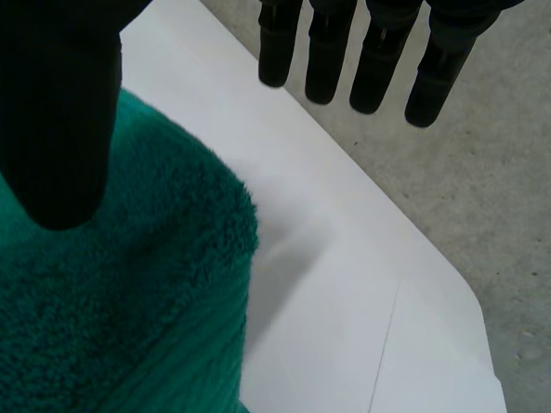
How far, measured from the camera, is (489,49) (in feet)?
1.352

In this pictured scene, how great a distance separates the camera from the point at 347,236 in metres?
0.307

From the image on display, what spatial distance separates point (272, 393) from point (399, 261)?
0.235 meters

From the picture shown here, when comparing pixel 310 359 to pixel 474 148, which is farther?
pixel 474 148

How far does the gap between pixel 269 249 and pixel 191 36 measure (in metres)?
0.298

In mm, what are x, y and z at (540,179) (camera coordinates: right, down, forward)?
(308, -31, 428)

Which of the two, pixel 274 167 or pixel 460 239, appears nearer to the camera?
pixel 274 167

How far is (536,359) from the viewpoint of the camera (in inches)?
19.10

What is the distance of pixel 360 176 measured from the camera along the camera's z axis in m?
0.472

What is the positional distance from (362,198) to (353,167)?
0.248 ft

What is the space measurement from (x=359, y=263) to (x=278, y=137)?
145mm

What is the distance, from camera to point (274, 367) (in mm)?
163

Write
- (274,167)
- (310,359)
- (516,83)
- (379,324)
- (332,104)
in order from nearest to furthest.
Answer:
1. (310,359)
2. (379,324)
3. (274,167)
4. (516,83)
5. (332,104)

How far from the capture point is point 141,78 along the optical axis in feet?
0.830

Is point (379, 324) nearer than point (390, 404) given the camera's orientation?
No

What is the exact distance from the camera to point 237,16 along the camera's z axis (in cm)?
51.5

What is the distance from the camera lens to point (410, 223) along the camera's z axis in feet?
1.605

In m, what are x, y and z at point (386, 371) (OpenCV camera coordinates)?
(0.065, 0.098, 0.218)

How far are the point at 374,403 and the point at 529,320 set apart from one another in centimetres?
39.5

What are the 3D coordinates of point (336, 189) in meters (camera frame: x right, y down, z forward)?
(0.062, -0.017, 0.370)

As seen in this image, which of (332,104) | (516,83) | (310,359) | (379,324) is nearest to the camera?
(310,359)

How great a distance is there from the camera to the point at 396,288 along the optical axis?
30.5 centimetres

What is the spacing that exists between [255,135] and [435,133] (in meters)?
0.257
